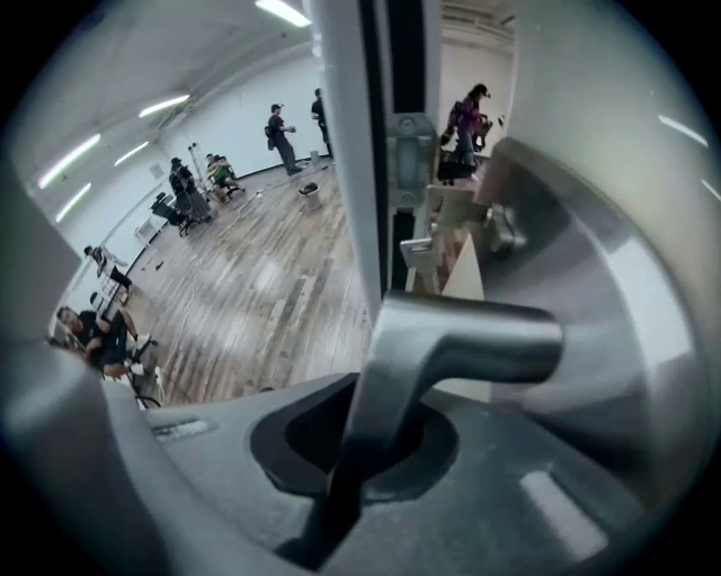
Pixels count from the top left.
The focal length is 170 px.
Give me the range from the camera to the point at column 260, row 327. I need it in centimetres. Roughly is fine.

about 119 centimetres

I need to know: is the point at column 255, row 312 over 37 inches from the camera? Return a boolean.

true

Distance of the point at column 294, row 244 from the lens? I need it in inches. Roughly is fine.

about 68 inches

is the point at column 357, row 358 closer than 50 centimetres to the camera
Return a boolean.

false

